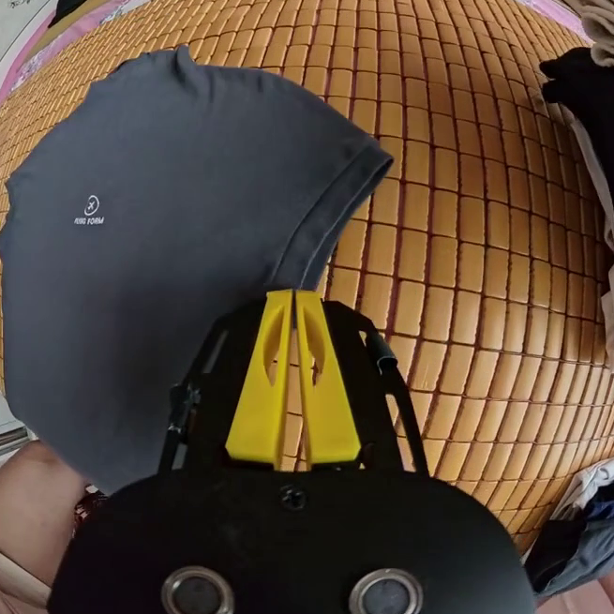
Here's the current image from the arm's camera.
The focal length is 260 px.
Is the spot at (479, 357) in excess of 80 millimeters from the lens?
Yep
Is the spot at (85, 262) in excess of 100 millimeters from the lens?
Yep
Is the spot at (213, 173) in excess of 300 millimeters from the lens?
Nope
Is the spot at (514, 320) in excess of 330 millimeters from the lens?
Nope
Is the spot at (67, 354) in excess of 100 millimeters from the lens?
Yep
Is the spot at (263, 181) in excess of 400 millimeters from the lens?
Nope
